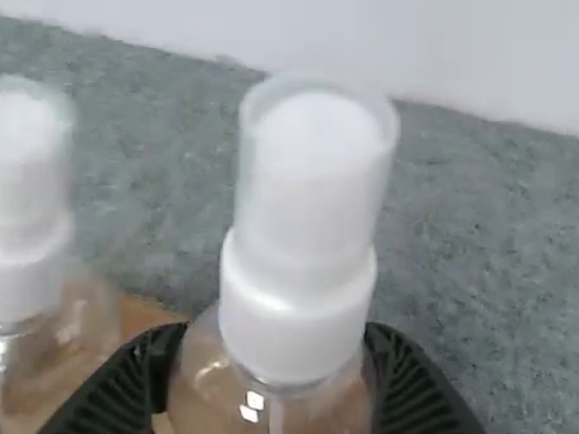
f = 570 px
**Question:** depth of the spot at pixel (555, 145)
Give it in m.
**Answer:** 0.381

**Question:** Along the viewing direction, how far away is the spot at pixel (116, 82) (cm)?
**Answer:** 38.5

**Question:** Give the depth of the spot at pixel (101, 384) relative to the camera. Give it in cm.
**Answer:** 10.0

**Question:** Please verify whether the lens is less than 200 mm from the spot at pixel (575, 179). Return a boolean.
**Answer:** false

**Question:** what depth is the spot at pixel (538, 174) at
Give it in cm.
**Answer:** 36.4

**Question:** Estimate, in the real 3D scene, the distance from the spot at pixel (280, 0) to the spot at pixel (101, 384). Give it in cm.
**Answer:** 33.8

